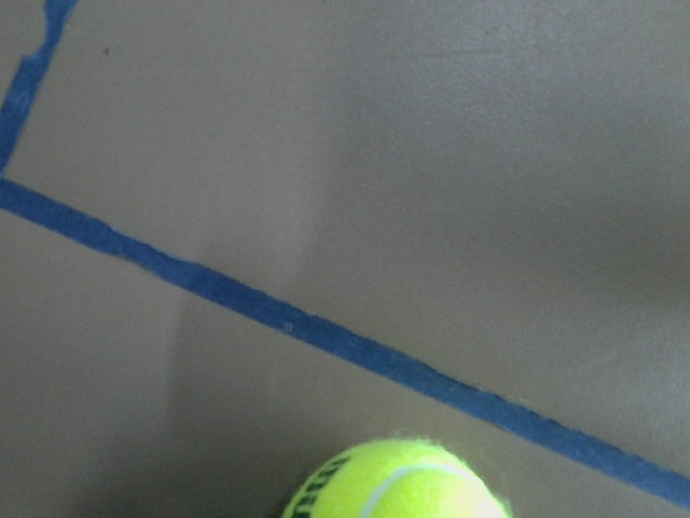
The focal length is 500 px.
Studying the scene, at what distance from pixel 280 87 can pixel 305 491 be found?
0.417ft

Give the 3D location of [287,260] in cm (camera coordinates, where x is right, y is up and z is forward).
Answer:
(-2.0, -0.1, 16.9)

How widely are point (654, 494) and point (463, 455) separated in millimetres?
66

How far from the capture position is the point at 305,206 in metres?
0.169

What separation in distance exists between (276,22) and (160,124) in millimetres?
52

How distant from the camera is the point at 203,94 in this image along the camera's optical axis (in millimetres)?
169

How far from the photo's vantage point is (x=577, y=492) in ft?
0.551

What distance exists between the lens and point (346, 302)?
16.9cm

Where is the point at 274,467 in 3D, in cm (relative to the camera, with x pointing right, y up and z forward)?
(-2.5, -7.2, 17.0)

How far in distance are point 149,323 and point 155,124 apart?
0.068 meters

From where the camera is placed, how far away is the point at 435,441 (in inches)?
6.64

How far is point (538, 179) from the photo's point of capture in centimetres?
16.7

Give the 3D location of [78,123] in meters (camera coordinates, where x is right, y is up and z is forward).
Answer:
(-0.092, 0.046, 0.170)

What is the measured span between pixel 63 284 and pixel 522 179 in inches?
6.30

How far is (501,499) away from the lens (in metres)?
0.168

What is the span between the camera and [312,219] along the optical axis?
16.9cm

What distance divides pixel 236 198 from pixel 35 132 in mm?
73

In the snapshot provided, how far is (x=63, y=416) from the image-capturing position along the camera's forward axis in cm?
17.2
